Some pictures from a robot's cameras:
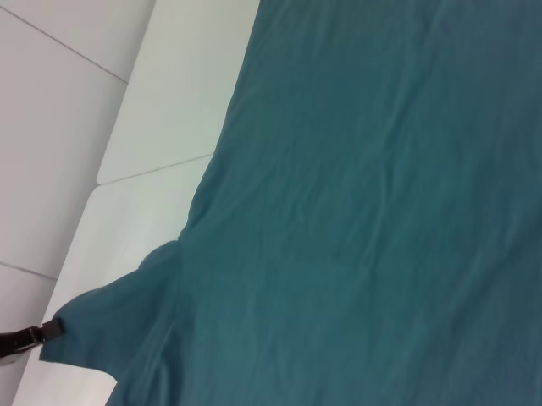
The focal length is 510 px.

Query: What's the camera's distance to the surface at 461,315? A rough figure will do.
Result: 33 cm
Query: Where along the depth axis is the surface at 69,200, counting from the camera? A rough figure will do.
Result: 90 cm
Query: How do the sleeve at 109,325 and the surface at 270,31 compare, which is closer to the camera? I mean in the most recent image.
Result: The sleeve at 109,325
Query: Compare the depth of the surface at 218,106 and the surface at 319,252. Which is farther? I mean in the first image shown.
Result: The surface at 218,106
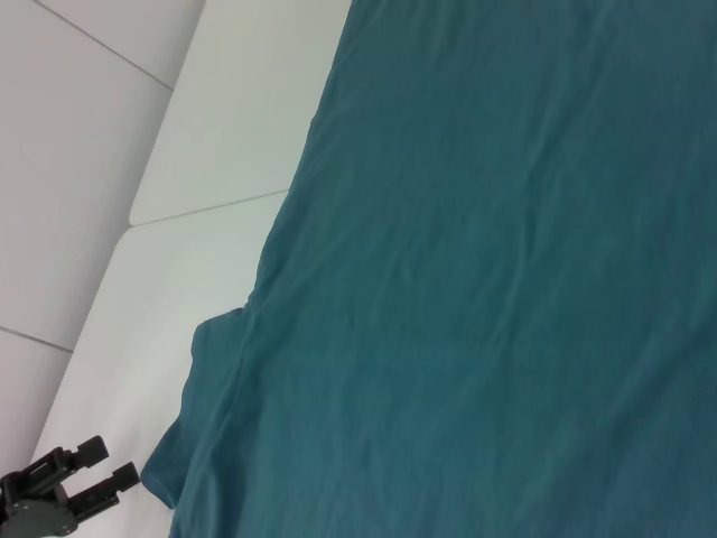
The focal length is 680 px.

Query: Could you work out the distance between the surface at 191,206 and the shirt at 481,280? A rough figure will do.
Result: 44 cm
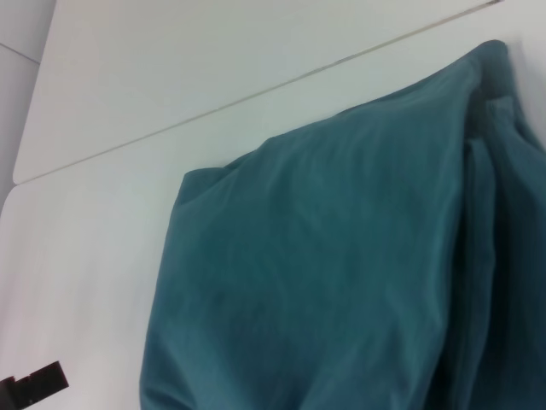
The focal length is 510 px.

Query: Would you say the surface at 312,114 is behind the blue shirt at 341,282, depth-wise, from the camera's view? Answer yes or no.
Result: Yes
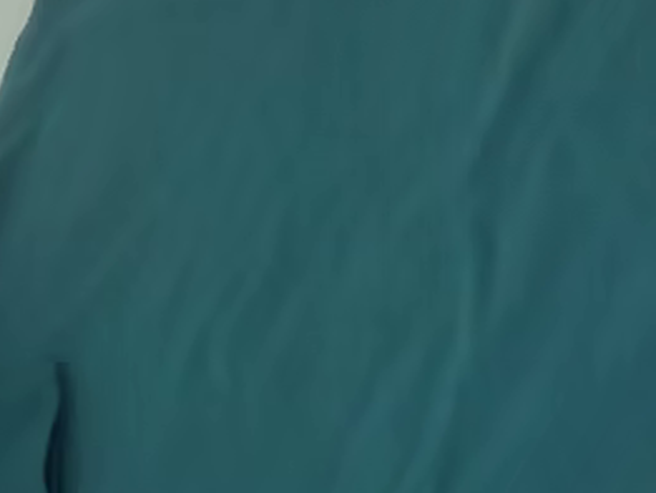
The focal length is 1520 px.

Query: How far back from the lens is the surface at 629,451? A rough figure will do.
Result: 36 cm
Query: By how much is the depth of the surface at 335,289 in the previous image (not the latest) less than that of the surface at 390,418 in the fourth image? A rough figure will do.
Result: 16 cm
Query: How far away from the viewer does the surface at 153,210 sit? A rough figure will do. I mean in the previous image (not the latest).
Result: 49 cm
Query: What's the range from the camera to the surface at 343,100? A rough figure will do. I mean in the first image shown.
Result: 50 cm
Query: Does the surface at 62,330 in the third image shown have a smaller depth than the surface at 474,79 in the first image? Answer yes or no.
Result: No
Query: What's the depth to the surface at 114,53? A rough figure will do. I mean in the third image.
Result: 66 cm
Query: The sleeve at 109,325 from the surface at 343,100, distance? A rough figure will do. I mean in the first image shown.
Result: 35 cm
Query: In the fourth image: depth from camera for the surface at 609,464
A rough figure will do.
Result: 36 cm
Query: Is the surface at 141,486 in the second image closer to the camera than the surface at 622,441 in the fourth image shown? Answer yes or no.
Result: No
